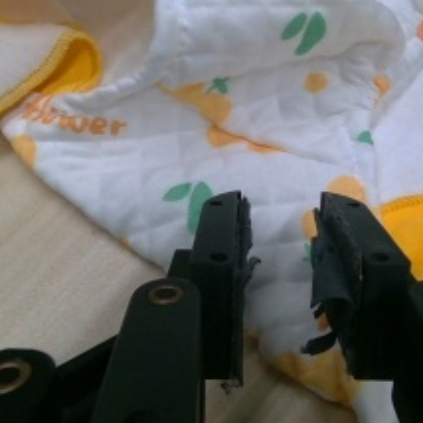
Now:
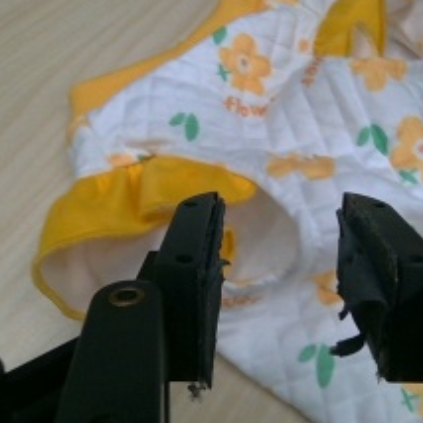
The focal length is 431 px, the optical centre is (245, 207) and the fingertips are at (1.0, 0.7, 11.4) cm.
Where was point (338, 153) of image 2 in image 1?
out of view
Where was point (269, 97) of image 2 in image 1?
out of view
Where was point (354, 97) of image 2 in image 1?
out of view
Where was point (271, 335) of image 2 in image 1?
[135, 172]
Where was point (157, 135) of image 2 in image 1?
out of view
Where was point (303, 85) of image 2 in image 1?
out of view
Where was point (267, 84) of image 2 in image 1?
out of view
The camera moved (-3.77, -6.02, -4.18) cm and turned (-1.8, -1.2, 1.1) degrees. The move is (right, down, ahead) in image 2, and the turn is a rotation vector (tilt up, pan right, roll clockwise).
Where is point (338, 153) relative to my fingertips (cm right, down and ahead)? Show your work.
Match in image 1: out of view, so can't triangulate
Depth ≈ 17.6 cm
Right of the camera = (x − centre x) × depth ÷ focal length = (338 − 245) × 17.6 ÷ 431 = 3.8 cm
Down from the camera = (y − centre y) × depth ÷ focal length = (153 − 207) × 17.6 ÷ 431 = -2.2 cm
Offset = (right, down, depth) − fingertips = (3.8, -2.2, 17.6) − (1.0, 0.7, 11.4) = (2.8, -2.9, 6.2) cm
Would closing now pinch that exact spot? no
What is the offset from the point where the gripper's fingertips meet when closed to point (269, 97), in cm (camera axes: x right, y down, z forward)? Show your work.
Match in image 1: out of view, so can't triangulate
Depth ≈ 20.3 cm
Right of the camera = (x − centre x) × depth ÷ focal length = (269 − 245) × 20.3 ÷ 431 = 1.1 cm
Down from the camera = (y − centre y) × depth ÷ focal length = (97 − 207) × 20.3 ÷ 431 = -5.2 cm
Offset = (right, down, depth) − fingertips = (1.1, -5.2, 20.3) − (1.0, 0.7, 11.4) = (0.1, -5.9, 8.9) cm
Would closing now pinch that exact spot? no
